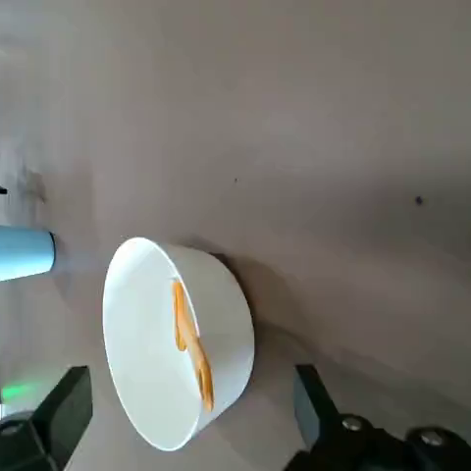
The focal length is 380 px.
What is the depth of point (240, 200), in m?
0.217
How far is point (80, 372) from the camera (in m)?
0.136
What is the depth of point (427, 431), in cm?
9.2
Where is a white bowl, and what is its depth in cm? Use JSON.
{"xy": [154, 380], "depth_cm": 24.9}
